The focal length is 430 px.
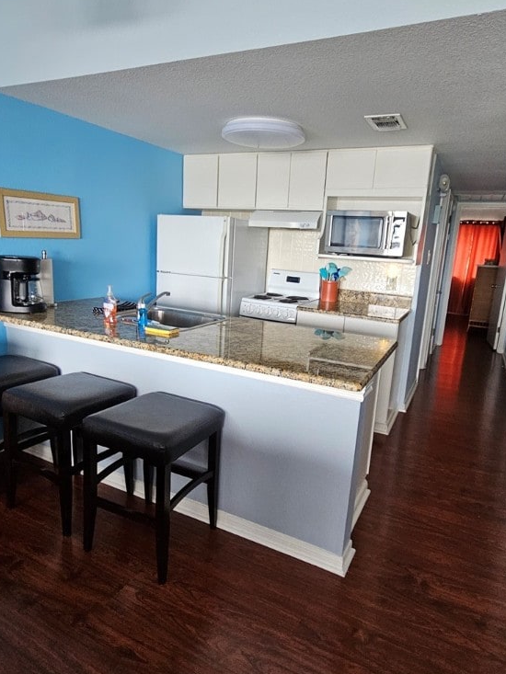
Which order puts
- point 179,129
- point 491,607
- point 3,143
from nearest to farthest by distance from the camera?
point 491,607, point 3,143, point 179,129

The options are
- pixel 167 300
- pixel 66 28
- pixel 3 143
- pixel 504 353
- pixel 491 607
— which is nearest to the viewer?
pixel 491 607

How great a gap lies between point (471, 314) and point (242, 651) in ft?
27.4

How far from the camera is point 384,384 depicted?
131 inches

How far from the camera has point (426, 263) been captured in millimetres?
3889

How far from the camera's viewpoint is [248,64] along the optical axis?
74.7 inches

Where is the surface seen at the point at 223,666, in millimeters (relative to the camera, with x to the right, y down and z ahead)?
(-101, 1115, 1435)

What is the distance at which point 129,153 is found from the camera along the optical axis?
3.50 metres

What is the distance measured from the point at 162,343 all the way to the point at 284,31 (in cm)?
136

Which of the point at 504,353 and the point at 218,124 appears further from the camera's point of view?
the point at 504,353

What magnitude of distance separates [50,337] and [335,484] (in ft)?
5.99

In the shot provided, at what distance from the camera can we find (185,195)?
4223mm

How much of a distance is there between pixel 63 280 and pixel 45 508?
5.19ft

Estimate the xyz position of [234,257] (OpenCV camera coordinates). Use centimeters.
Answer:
(-16, -70, 376)

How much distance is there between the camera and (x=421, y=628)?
1.63m

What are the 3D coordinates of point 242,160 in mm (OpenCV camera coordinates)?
(-95, -1589, 3884)

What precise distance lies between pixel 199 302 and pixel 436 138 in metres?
2.23

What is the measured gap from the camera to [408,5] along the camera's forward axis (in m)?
1.49

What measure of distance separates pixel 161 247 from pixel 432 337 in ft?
13.9

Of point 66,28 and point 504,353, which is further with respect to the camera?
point 504,353

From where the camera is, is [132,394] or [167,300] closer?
[132,394]

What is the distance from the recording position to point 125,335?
6.97 ft

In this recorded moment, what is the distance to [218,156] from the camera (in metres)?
3.99
